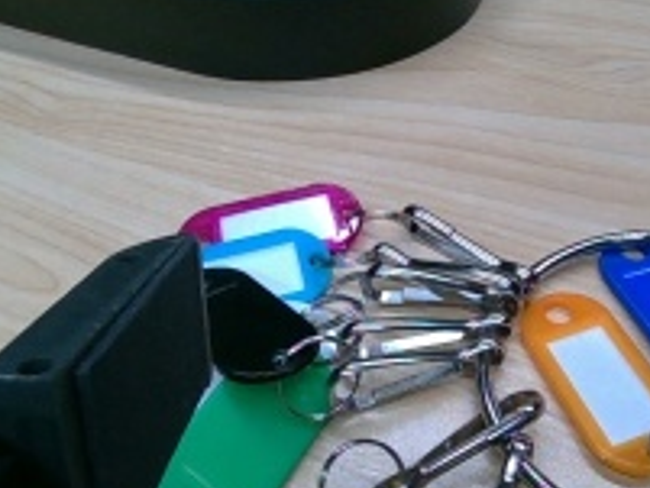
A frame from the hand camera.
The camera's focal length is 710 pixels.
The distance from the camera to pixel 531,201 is one hundred eighty-seven millimetres.
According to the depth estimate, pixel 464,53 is two hundred forty-four millimetres from the camera.
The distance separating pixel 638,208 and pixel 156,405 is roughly one hundred forty-six millimetres.
